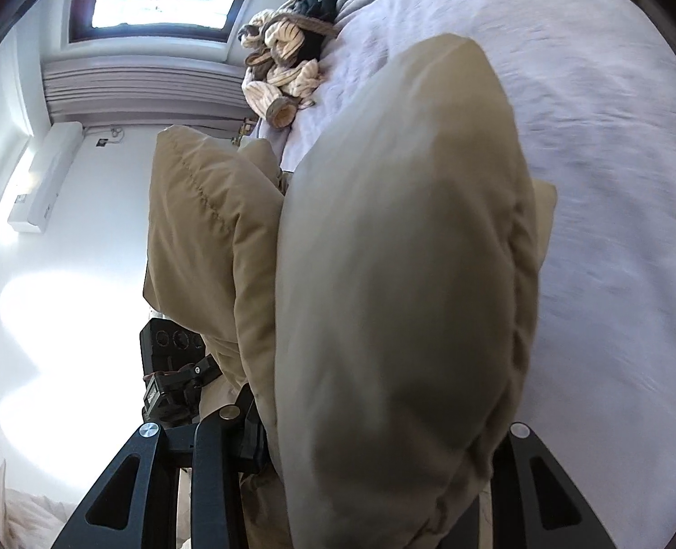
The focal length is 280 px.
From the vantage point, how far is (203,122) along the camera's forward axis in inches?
70.90

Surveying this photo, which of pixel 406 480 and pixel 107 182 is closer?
pixel 406 480

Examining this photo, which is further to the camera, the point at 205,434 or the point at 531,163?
the point at 531,163

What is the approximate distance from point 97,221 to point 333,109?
5.772ft

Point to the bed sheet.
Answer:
[612, 172]

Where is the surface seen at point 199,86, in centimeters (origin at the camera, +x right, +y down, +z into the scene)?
(-93.6, -131.4, 142.3)

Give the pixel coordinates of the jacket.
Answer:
[408, 283]

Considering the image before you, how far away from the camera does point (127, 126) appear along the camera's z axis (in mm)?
1483

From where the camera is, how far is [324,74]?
1.809 ft

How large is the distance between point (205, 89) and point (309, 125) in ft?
5.047

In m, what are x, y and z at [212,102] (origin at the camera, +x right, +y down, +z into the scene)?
(-0.907, -1.279, 1.611)

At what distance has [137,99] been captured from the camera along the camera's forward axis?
1330 millimetres

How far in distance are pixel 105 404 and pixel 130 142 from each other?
1.846 m

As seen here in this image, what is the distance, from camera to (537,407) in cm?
12.4

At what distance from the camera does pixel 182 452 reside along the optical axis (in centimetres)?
6.5

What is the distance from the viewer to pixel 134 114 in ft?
4.779

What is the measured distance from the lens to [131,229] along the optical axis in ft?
4.654

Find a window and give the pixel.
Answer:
(159,4)

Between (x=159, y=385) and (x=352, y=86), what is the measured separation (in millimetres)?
497

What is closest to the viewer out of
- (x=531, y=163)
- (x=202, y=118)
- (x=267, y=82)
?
(x=531, y=163)
